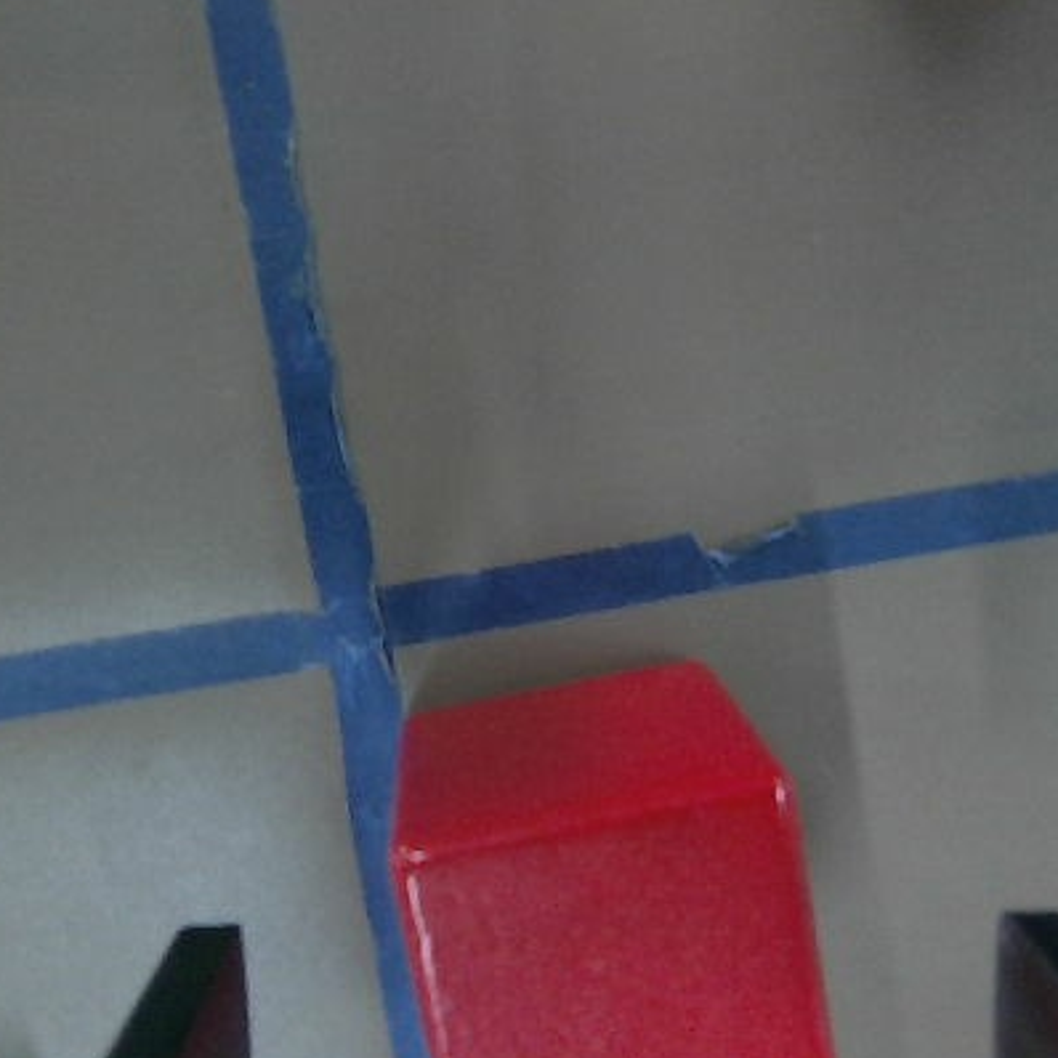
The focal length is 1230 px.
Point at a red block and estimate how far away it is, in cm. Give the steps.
Pixel: (602, 865)
Edge pixels: (411, 947), (805, 889)
Apparent span = sqrt((805 - 411)^2 + (947 - 889)^2) = 398 px
Physical span ≈ 4.9 cm
Distance = focal length * physical span / apparent span = 1230 * 4.9 / 398 = 15.1 cm
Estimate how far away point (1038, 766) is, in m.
0.201
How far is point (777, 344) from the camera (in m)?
0.188
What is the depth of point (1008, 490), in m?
0.194
